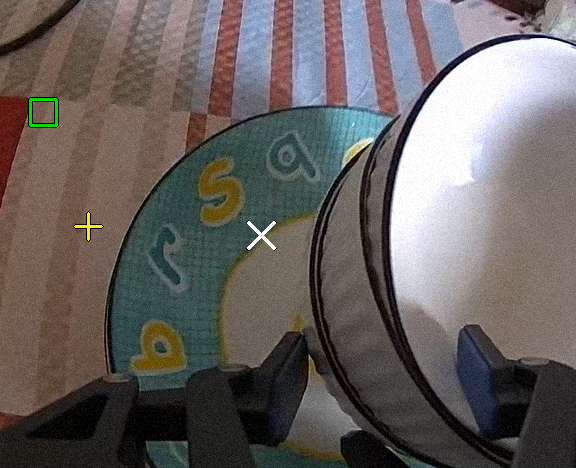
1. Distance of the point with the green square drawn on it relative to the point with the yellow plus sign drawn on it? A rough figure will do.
Close to 72 mm.
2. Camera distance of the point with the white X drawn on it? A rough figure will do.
Looks like 224 mm.
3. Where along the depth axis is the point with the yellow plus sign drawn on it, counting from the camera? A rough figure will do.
It's 232 mm away.
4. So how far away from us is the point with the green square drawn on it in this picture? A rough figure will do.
Depth: 251 mm.
